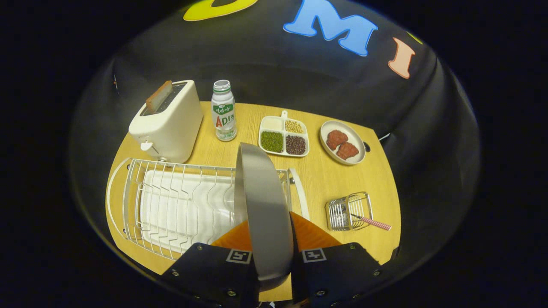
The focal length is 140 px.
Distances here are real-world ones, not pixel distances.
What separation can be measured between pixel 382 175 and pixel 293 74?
565 millimetres

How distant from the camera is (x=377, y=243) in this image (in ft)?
0.913

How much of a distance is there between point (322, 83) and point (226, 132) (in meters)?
0.425

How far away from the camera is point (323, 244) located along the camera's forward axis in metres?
0.074

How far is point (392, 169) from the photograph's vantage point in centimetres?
71.0

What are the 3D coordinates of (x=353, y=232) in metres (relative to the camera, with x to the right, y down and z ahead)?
(0.212, 0.236, 0.300)

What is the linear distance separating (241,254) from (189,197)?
10.88 inches

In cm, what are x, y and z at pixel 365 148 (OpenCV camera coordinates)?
(37.3, -5.6, 51.0)

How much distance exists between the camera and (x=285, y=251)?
66 millimetres

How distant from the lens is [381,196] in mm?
389

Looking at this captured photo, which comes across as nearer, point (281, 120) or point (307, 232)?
point (307, 232)

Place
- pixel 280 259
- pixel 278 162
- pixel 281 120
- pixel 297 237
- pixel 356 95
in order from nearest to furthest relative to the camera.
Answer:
pixel 280 259
pixel 297 237
pixel 278 162
pixel 281 120
pixel 356 95

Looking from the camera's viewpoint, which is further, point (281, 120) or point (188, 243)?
point (281, 120)

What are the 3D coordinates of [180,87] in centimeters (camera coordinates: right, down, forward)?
(-24.6, -20.7, 24.1)

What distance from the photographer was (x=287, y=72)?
1.358ft

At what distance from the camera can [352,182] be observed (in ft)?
1.312

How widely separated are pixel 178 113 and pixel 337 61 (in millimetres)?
541

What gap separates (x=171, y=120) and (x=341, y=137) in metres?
0.512

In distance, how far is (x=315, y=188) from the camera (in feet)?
1.191

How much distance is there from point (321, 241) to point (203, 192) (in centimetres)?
28.7

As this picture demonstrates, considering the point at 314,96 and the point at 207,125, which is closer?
the point at 207,125

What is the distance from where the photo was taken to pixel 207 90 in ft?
1.430

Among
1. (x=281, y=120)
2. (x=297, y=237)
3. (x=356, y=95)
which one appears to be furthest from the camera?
(x=356, y=95)
